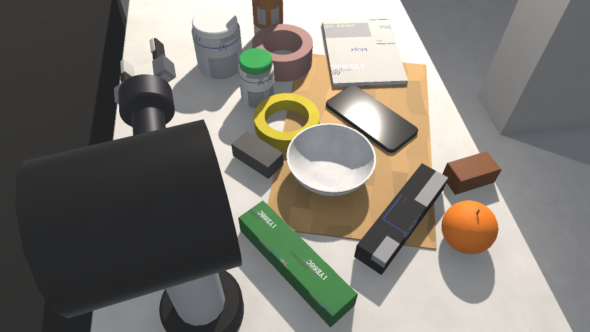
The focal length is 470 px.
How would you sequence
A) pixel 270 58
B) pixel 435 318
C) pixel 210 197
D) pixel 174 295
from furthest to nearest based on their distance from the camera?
pixel 270 58 > pixel 435 318 > pixel 174 295 > pixel 210 197

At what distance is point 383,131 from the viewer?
80.2cm

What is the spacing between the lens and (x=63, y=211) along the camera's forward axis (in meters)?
0.197

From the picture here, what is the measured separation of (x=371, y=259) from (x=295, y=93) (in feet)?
1.204

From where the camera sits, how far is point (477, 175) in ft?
2.341

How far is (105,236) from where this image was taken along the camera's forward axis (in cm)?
19.9

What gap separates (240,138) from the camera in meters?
0.760

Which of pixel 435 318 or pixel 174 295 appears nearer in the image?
pixel 174 295

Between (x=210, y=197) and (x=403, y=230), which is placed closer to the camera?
(x=210, y=197)

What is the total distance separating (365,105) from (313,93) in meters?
0.101

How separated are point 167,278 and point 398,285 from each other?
0.480m

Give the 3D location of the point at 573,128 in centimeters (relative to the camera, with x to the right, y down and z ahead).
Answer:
(124.1, -16.9, 208.9)

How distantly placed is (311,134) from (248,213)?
179 millimetres

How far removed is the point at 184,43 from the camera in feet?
3.164

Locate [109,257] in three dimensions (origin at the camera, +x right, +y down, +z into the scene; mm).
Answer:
(-79, 39, 201)

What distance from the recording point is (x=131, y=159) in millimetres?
211

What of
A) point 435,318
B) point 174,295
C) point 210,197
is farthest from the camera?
point 435,318

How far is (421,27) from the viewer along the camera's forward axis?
100.14 inches

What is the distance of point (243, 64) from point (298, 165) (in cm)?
19.5

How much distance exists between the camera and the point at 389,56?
92.5cm

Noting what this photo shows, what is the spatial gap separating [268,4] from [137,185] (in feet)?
2.461

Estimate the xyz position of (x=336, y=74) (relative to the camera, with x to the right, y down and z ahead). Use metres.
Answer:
(0.078, -0.173, 0.889)
